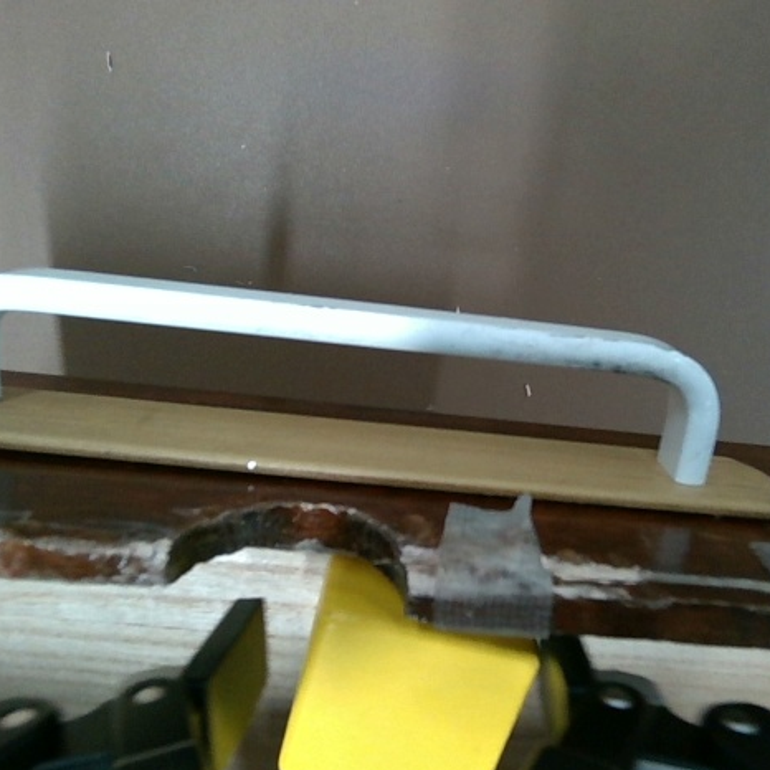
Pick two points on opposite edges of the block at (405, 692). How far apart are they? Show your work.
True span ≈ 4.8 cm
Opposite edges: (305, 666), (516, 721)
Apparent span = sqrt((516 - 305)^2 + (721 - 666)^2) = 218 px
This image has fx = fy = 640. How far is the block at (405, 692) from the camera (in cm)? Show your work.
Depth = focal length * true span / apparent span = 640 * 4.8 / 218 = 14.1 cm
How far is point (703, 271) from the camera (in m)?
0.279
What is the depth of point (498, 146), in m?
0.259
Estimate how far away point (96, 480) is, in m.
0.123
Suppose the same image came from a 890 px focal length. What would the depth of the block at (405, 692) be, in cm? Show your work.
Depth = focal length * true span / apparent span = 890 * 4.8 / 218 = 19.6 cm
